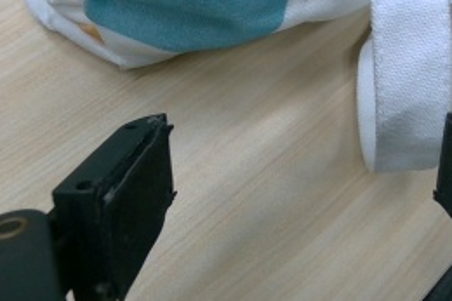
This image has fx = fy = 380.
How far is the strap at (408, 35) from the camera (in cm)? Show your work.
Real span: about 2.4 cm
Opposite edges: (370, 35), (450, 35)
Span in pixels = 450 - 370 = 80 px
Distance from the camera = focal length * real span / span in pixels = 380 * 2.4 / 80 = 11.4 cm
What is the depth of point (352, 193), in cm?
16.5
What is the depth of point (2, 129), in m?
0.165
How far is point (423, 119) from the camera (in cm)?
12.1
